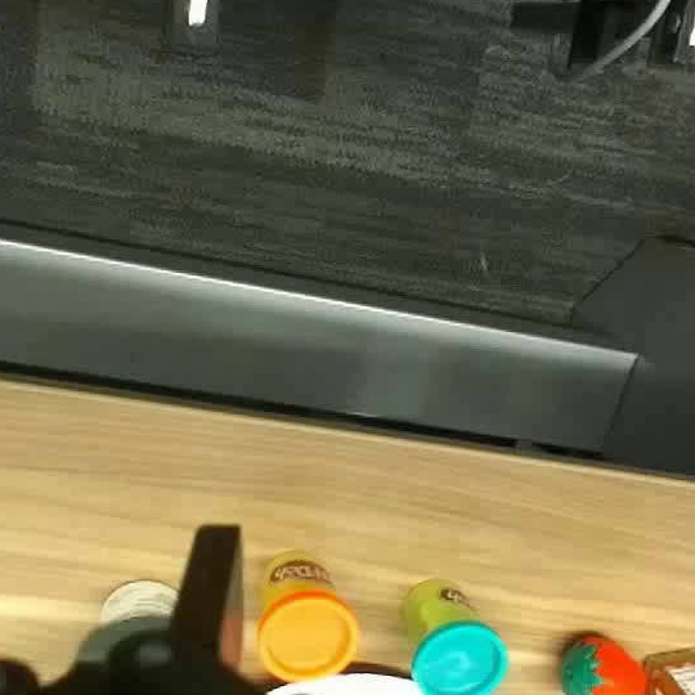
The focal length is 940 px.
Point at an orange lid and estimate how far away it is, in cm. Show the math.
Pixel: (306, 626)
Edge pixels: (258, 635), (358, 635)
Size in pixels = 358 - 258 = 100 px
Actual size ≈ 5.0 cm
Distance from the camera = focal length × actual size / size in pixels = 940 × 5.0 / 100 = 47.0 cm
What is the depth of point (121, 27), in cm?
139.0
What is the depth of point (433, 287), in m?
1.615
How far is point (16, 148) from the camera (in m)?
1.437
